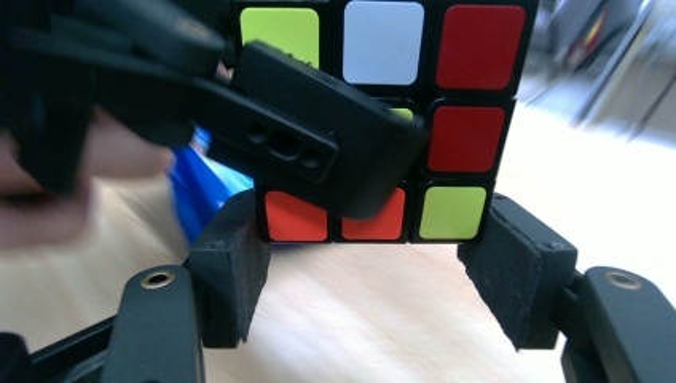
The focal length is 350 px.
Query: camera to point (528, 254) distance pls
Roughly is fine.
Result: About 3 inches.
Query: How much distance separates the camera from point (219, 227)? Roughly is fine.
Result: About 3 inches from the camera.
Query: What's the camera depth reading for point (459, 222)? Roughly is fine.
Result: 3 inches, roughly.
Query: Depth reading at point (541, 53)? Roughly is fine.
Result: 115 inches or so.
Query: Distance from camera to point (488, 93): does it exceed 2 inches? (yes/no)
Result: yes
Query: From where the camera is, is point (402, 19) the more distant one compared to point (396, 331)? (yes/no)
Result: no
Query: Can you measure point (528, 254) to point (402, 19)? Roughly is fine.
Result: Roughly 2 inches in a straight line.
